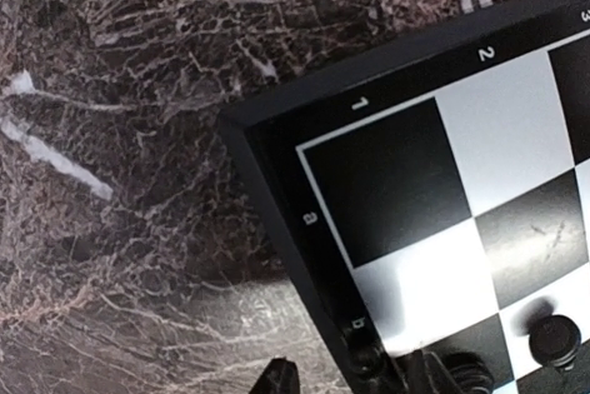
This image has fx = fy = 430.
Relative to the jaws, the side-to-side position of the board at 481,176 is three centimetres right.
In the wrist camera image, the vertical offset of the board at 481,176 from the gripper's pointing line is four centimetres up.
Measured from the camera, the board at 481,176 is ten centimetres away.
